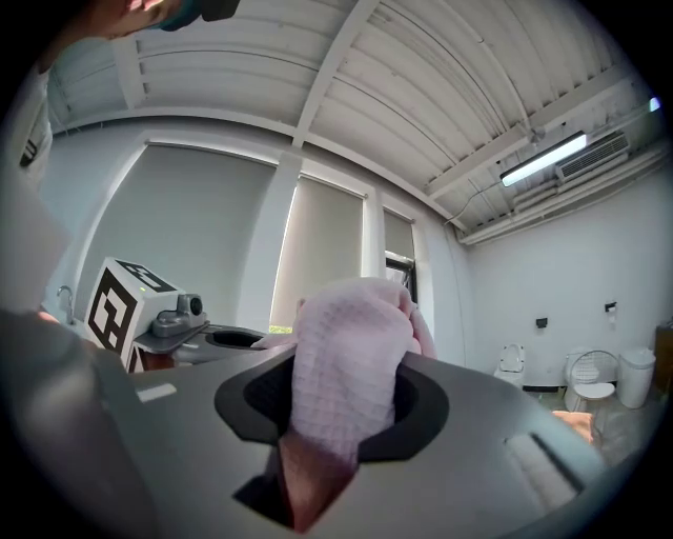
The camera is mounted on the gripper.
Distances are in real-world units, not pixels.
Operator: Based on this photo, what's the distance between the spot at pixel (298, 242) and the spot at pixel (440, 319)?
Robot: The distance separating the spot at pixel (298, 242) and the spot at pixel (440, 319) is roughly 1.80 meters.
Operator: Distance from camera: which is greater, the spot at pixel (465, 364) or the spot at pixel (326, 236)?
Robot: Checking the spot at pixel (465, 364) against the spot at pixel (326, 236), the farther from the camera turns out to be the spot at pixel (465, 364).
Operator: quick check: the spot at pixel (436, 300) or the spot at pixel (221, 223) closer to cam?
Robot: Out of the spot at pixel (436, 300) and the spot at pixel (221, 223), closest to the camera is the spot at pixel (221, 223).
